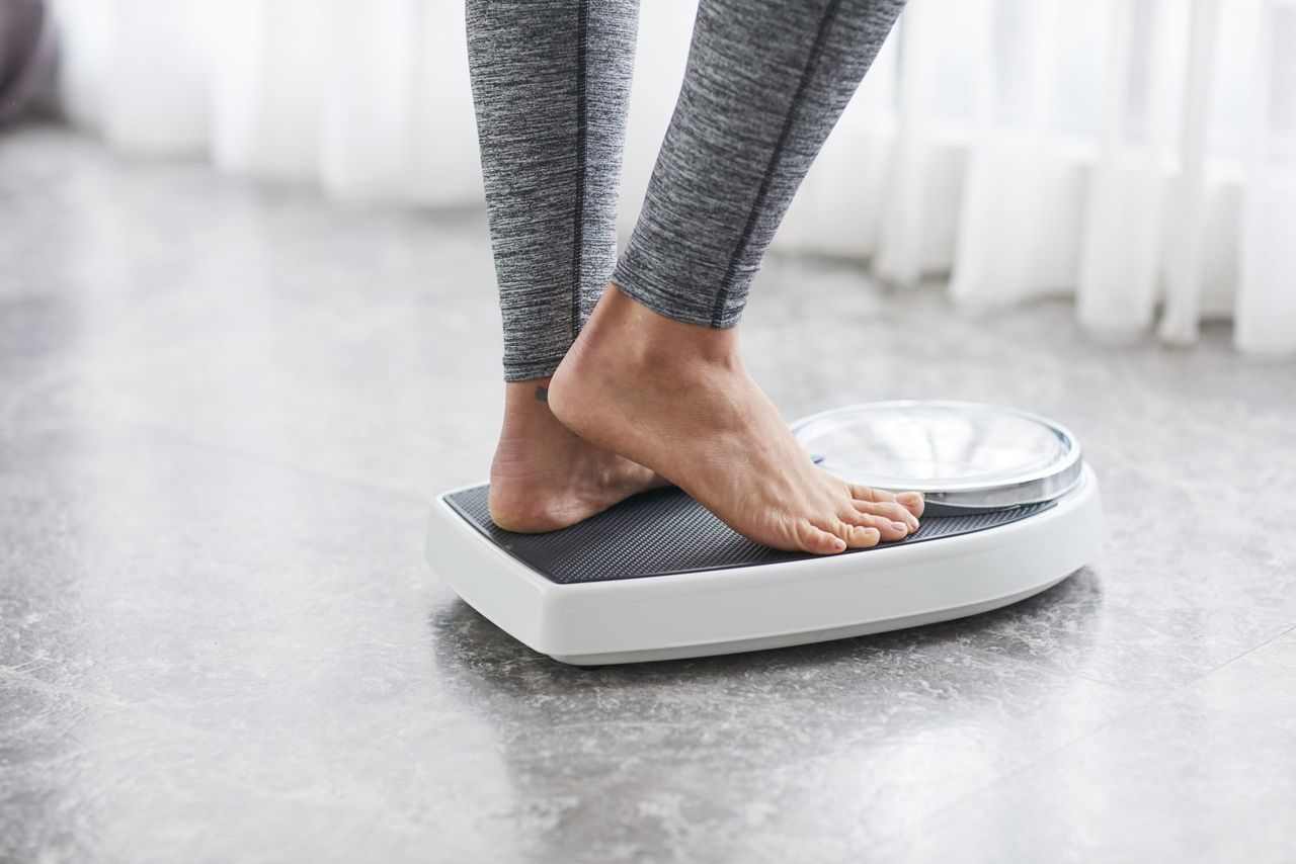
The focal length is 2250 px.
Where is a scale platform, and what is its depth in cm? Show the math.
Location: (774, 594)
Edges: (458, 594), (1096, 495)
Size in pixels = √((1096 − 458)² + (594 − 495)²) = 646 px
Actual size ≈ 39.0 cm
Depth = focal length × actual size / size in pixels = 2250 × 39.0 / 646 = 135.8 cm
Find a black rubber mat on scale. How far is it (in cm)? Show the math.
Location: (669, 537)
Edges: (482, 532), (1053, 502)
Size in pixels = √((1053 − 482)² + (532 − 502)²) = 572 px
Actual size ≈ 34.5 cm
Depth = focal length × actual size / size in pixels = 2250 × 34.5 / 572 = 135.7 cm
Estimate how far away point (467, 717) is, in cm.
127.8
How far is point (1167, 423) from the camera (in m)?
1.785
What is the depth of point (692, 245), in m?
1.281
